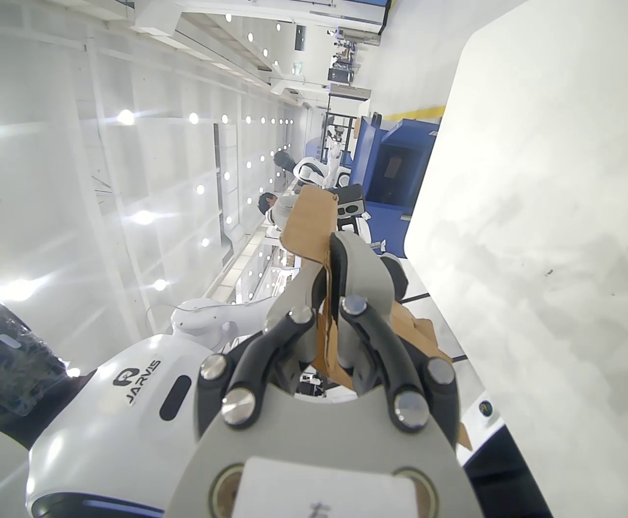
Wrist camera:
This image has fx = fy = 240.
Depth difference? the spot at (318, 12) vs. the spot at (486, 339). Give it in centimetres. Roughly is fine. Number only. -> 370
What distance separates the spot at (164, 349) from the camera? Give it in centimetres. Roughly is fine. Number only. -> 37
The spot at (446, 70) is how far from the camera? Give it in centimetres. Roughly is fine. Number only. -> 207
